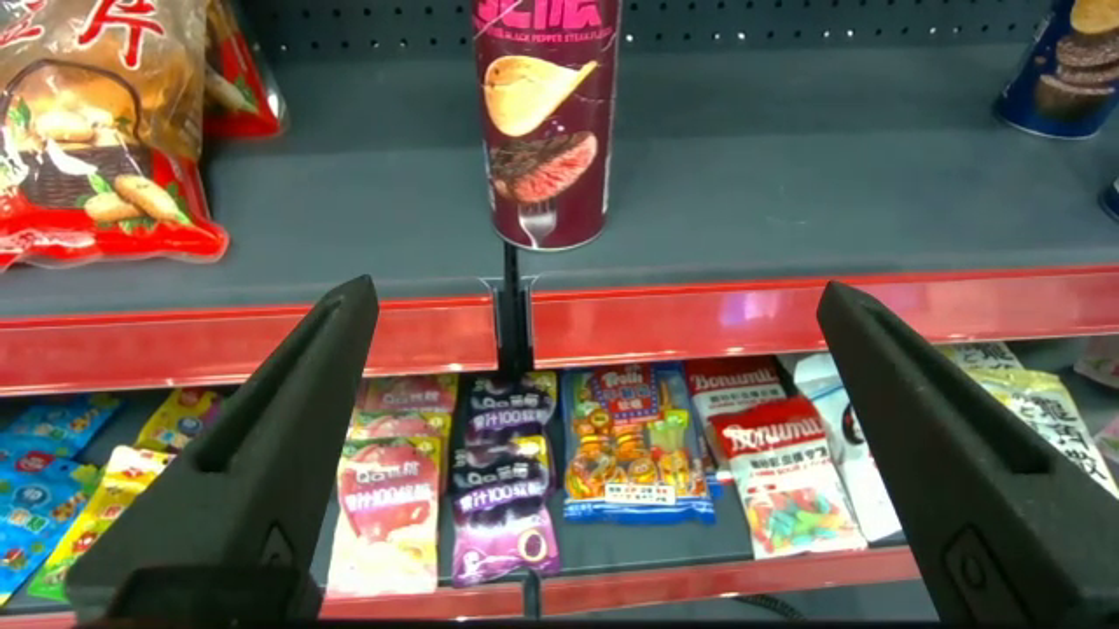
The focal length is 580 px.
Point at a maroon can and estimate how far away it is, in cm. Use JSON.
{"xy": [546, 41], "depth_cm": 22.0}
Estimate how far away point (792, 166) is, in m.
0.364
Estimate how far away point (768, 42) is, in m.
0.472
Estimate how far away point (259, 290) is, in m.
0.283
